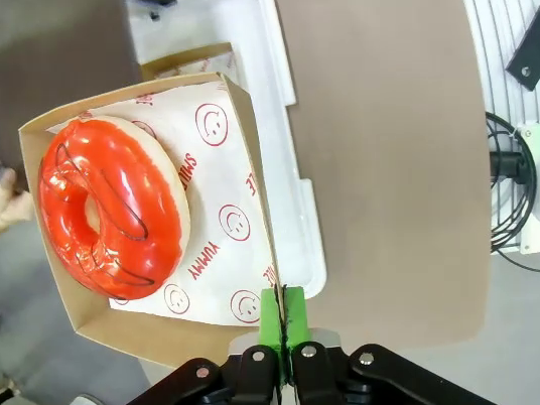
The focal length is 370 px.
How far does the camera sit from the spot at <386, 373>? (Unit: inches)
3.6 inches from the camera.
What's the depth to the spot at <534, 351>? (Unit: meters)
Estimated at 1.077 meters.
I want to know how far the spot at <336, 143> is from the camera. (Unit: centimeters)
About 47.2 centimeters from the camera.
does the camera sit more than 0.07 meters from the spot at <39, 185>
Yes.
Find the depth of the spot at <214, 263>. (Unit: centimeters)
16.6 centimeters from the camera.
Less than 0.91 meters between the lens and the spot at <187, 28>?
Yes.
